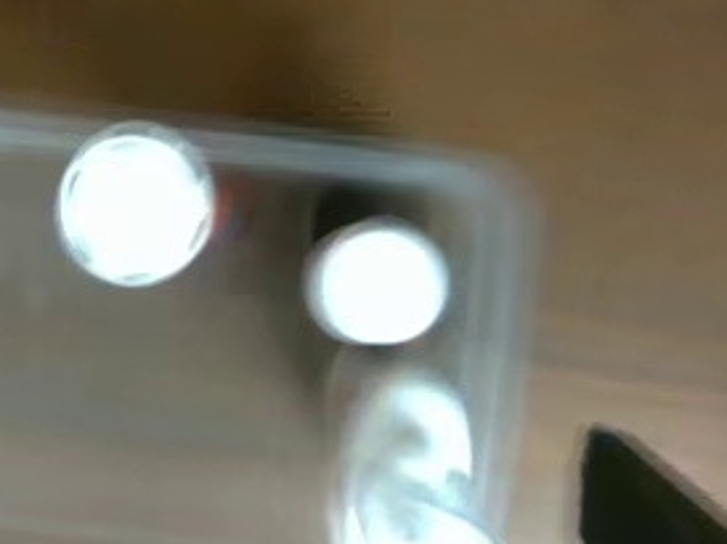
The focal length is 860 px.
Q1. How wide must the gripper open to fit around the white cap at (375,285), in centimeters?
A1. approx. 3.6cm

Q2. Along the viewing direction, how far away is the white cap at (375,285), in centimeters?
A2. approx. 22.0cm

